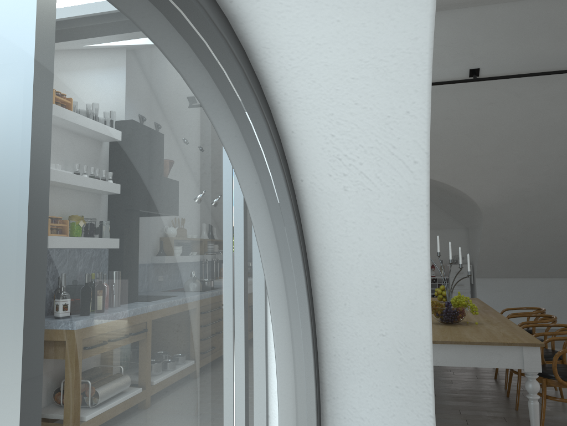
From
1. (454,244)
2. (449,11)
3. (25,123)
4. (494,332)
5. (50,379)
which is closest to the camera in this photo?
(494,332)

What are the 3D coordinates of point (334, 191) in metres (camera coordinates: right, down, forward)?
(0.10, -0.01, 0.97)

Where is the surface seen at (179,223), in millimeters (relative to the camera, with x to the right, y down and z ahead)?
(-7031, 1719, 33061)

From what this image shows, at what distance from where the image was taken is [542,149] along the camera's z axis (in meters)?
6.82

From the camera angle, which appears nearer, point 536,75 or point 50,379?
point 536,75

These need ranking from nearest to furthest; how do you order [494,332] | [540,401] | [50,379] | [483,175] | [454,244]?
[494,332] → [540,401] → [483,175] → [454,244] → [50,379]

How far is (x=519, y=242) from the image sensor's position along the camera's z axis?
833cm

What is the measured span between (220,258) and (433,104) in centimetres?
2570

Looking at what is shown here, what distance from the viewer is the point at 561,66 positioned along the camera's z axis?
5.87m

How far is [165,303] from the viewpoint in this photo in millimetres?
31771

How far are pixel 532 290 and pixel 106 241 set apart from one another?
2936cm

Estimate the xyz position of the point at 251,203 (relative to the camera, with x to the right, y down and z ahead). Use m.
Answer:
(-0.96, 0.15, 14.83)

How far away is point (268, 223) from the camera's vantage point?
1419cm

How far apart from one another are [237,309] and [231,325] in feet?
42.3

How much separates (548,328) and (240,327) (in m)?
10.8

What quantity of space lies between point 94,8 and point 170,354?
860 inches

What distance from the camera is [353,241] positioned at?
103 centimetres

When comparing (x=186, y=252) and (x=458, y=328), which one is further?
(x=186, y=252)

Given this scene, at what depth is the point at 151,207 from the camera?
33.1m

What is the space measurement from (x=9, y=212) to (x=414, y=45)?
17.6 metres

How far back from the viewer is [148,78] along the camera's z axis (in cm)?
3277

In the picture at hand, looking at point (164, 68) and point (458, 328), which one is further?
point (164, 68)

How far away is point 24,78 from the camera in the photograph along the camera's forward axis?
15531 millimetres
